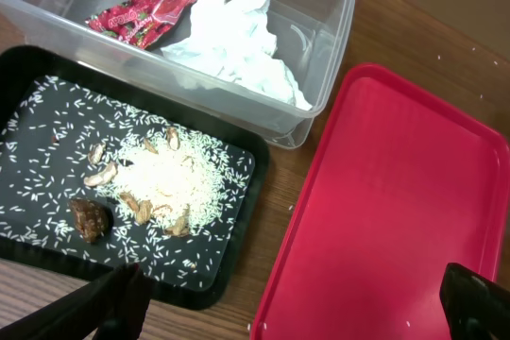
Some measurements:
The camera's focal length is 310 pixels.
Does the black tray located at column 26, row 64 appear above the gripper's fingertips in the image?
yes
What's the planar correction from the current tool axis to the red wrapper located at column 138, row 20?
left by 18.2 cm and up by 7.4 cm
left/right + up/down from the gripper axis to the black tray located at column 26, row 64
left by 27.0 cm and up by 3.4 cm
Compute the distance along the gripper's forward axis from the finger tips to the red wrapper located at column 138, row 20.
32.1 cm
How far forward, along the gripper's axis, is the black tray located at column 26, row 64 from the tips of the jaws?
24.9 cm
